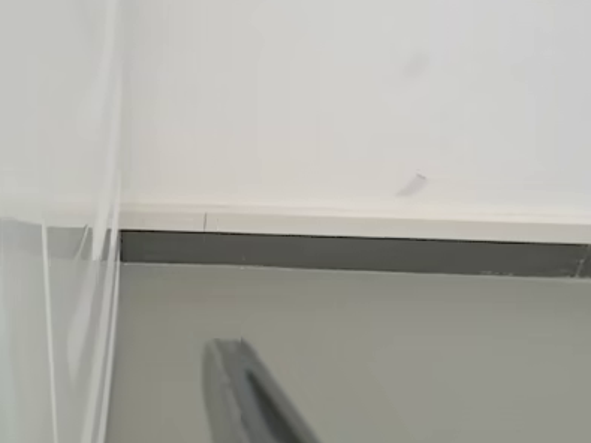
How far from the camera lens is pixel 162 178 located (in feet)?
2.707

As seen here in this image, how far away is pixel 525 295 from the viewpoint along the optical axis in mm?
895

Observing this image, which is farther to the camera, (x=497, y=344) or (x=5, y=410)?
(x=497, y=344)

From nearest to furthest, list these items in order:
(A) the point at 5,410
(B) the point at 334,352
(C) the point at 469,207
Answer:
(A) the point at 5,410 < (B) the point at 334,352 < (C) the point at 469,207

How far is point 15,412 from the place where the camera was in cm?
18.1

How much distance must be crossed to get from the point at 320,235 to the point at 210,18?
268 mm

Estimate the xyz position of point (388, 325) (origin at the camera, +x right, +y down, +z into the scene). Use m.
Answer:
(0.091, 0.108, 0.821)

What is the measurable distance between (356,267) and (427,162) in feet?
0.449

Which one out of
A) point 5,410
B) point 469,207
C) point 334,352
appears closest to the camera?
point 5,410

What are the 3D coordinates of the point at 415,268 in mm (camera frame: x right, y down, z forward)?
(125, 54, 902)

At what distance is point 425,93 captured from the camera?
80.7cm

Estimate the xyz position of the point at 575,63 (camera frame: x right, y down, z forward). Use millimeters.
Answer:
(243, -140, 809)

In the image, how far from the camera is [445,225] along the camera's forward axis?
2.837ft

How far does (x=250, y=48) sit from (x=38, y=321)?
1.965 feet

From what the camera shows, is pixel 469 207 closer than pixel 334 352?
No

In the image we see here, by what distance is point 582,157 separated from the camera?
0.858 m

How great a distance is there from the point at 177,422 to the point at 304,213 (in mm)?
290

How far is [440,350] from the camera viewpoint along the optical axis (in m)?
0.796

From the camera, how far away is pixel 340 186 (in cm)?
84.9

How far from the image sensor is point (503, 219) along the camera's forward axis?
87.5 centimetres

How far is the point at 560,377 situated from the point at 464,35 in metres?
0.331

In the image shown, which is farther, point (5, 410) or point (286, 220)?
point (286, 220)

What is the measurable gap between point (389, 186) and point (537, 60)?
0.169 metres
